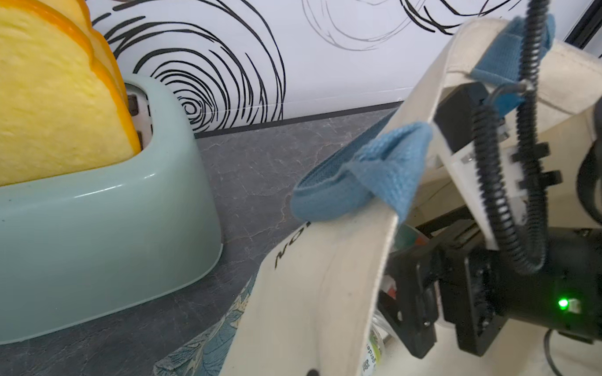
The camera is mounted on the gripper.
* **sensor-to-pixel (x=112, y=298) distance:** 27.6 cm
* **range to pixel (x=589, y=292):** 13.0 cm
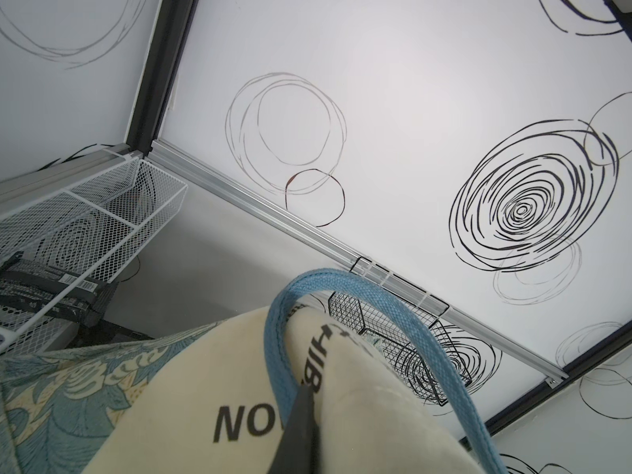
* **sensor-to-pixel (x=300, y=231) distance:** 53.2 cm
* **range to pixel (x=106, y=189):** 36.1 cm
